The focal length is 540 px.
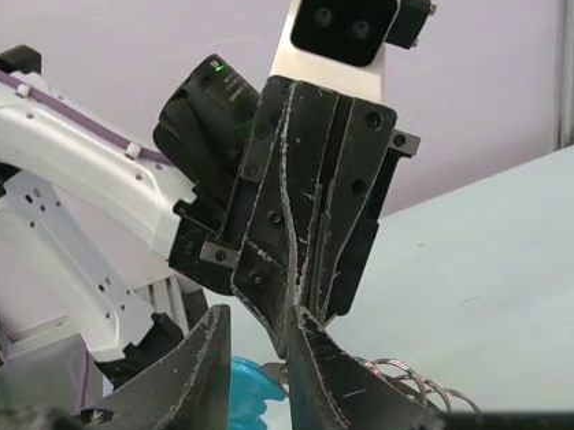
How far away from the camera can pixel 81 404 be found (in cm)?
66.5

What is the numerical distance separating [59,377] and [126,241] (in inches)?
8.82

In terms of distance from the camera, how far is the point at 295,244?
200mm

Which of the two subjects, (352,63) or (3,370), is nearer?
(352,63)

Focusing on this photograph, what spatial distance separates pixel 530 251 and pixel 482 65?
1.089 ft

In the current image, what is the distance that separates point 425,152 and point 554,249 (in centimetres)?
28.1

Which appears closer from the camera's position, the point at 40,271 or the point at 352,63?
the point at 352,63

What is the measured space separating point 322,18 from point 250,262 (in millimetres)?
116

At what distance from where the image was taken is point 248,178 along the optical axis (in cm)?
24.5

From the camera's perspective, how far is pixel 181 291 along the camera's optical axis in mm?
854

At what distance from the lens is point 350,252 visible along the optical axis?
9.93 inches

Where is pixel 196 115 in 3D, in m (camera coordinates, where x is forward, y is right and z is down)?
(0.315, -0.053, -0.057)

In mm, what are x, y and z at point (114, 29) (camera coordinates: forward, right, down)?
(699, -223, -239)

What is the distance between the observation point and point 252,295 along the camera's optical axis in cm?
22.0

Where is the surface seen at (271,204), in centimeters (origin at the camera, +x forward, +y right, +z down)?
(22.8, -0.7, -0.4)

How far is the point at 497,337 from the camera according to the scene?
61.0cm

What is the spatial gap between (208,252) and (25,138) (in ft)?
0.686

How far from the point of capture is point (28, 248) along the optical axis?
0.457 meters

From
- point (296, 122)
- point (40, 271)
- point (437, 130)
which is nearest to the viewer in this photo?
point (296, 122)

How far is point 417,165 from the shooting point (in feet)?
3.053

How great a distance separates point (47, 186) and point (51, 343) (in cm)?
42.5

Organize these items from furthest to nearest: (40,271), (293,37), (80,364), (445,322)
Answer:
1. (80,364)
2. (445,322)
3. (40,271)
4. (293,37)

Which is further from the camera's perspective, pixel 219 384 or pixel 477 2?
pixel 477 2
